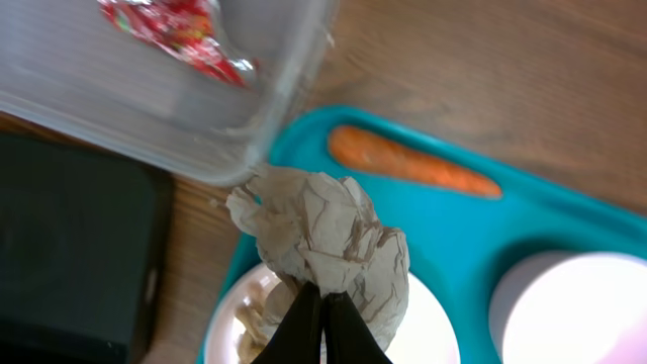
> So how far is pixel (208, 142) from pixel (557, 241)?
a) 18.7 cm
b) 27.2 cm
b
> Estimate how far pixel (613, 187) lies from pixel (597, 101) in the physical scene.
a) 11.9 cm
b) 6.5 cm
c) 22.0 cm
b
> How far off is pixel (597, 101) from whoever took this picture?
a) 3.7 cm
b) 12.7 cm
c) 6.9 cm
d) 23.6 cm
d
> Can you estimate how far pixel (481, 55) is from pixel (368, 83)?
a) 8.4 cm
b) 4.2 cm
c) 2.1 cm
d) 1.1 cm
a
